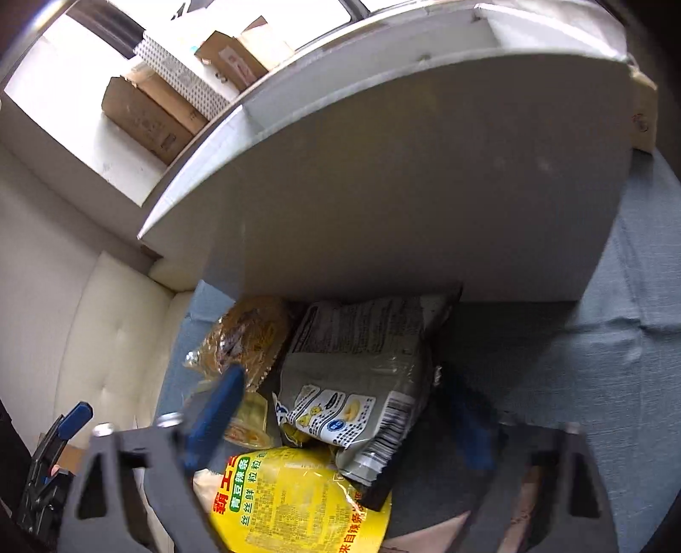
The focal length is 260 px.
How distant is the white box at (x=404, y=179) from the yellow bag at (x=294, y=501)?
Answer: 14.3 centimeters
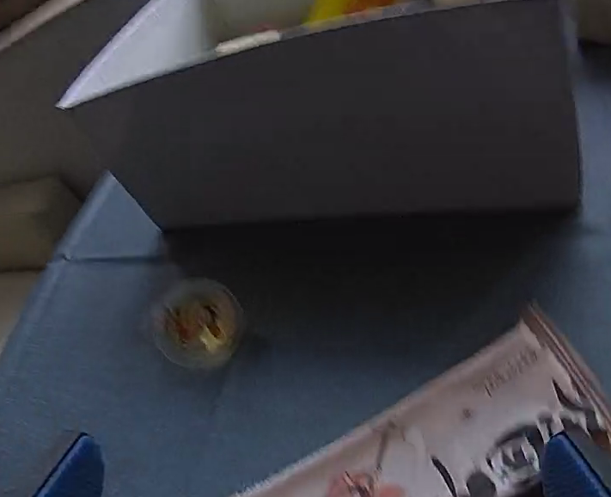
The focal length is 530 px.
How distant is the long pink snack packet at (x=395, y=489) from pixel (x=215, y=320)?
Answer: 13.6 centimeters
